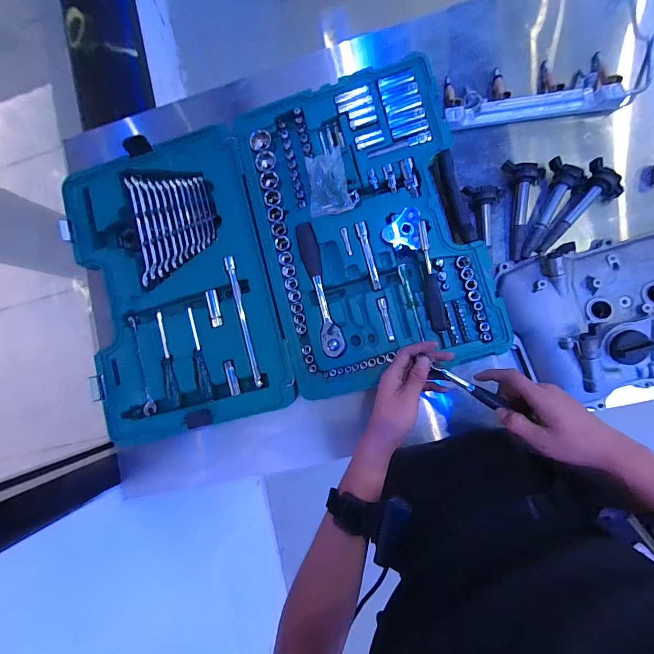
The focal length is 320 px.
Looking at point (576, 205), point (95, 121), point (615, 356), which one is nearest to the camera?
point (615, 356)

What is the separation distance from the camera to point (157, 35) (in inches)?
52.46

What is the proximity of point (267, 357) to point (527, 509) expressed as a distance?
43.5 cm

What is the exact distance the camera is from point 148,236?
64.0cm

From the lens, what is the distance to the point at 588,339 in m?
0.50

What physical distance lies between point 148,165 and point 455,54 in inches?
24.89

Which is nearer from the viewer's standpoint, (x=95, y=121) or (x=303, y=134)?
(x=303, y=134)

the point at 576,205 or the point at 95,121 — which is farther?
the point at 95,121

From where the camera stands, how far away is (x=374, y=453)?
0.39m

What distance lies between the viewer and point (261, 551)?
4.031 feet

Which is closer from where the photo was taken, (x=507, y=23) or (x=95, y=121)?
(x=507, y=23)

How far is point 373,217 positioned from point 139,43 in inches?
50.54

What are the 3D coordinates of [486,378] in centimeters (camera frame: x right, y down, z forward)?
(19.6, 6.3, 39.5)

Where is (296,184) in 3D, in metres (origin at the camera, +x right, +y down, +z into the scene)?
(-0.058, -0.269, 0.609)

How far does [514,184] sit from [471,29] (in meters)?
0.31

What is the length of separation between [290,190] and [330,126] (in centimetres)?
14.0

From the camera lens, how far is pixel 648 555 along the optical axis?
0.970ft

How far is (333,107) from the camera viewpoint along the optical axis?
1.948 ft

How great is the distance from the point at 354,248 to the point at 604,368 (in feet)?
1.48

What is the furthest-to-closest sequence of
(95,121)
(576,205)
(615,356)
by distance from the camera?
(95,121) > (576,205) > (615,356)

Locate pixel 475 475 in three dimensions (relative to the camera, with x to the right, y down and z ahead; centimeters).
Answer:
(18.3, 18.3, 39.6)

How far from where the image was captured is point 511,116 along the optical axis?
57.9 centimetres

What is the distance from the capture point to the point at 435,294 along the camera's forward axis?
1.801 feet
